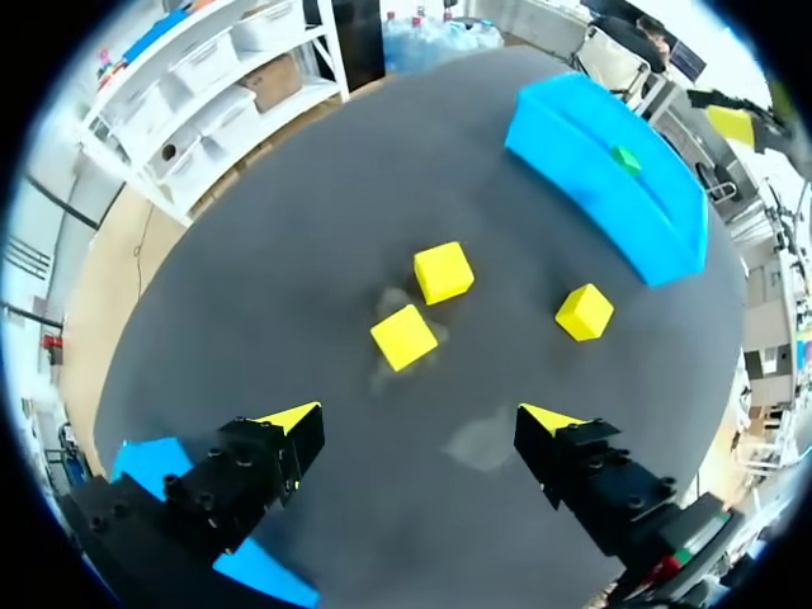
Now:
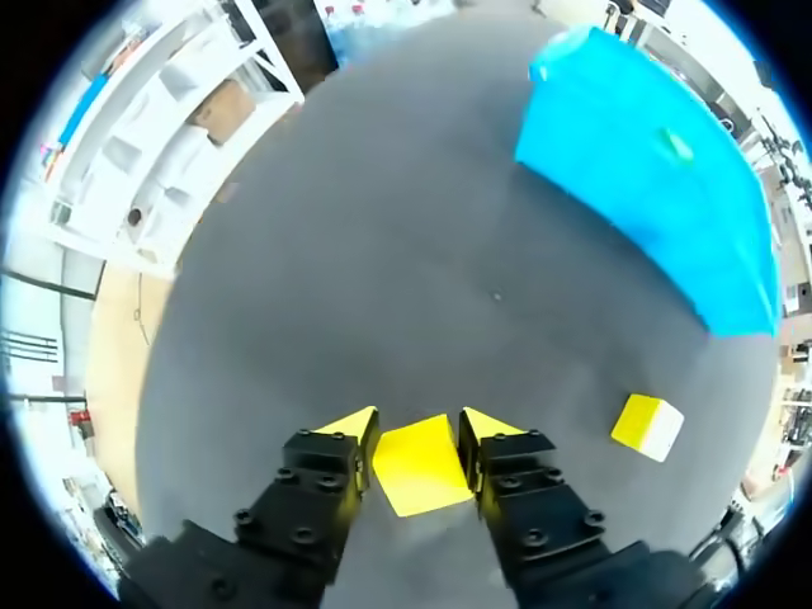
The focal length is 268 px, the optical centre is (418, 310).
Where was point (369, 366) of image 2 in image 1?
[392, 229]
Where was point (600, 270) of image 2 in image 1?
[548, 214]
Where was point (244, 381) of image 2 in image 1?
[294, 232]
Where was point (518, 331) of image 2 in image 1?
[488, 229]
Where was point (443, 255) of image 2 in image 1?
[450, 182]
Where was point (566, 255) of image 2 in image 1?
[525, 200]
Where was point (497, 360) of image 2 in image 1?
[473, 241]
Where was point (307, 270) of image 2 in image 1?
[365, 175]
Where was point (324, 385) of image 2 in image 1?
[358, 236]
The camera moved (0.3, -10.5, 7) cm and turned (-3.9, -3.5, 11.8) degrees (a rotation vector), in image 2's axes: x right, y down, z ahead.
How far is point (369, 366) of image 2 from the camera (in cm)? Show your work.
Same point in image 1: (392, 229)
Lens distortion: small
Corrected for the turn = (392, 229) rotated by (3.9, 3.5, -11.8) degrees = (390, 215)
Parallax in y = 215 − 366 = -151 px
Pixels from centre = 215 − 310 = -95 px
Depth = (focal length × move down − pixels from centre × move ahead) ÷ parallax = (268 × (-10.5) − (-95) × 7) ÷ (-151) = (-2814 − (-665)) ÷ (-151) = -2149 ÷ (-151) = 14.2 cm
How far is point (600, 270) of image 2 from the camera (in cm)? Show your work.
Same point in image 1: (548, 214)
Lens distortion: too large to triangulate
Estimated depth ≈ 13.3 cm
